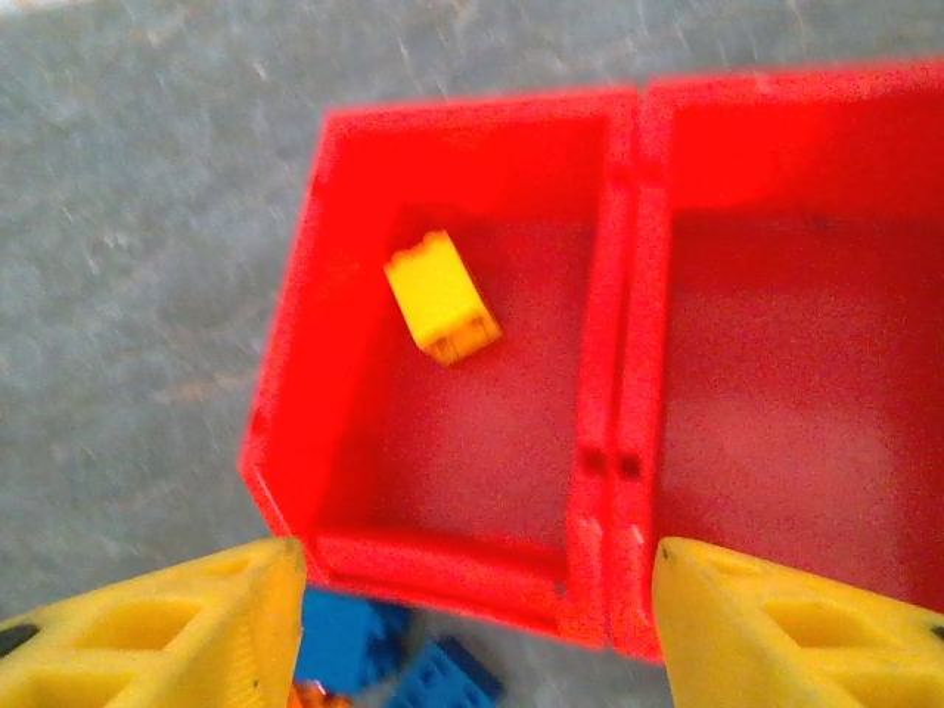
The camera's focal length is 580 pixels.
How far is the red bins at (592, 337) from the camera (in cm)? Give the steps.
Real size ≈ 18.2 cm
Endpoints: (592, 90), (592, 645)
Size in pixels = 645 - 90 = 555 px
Distance = focal length · real size / size in pixels = 580 · 18.2 / 555 = 19.0 cm
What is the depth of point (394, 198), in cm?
25.4
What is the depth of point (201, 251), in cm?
33.6
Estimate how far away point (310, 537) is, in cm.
21.4
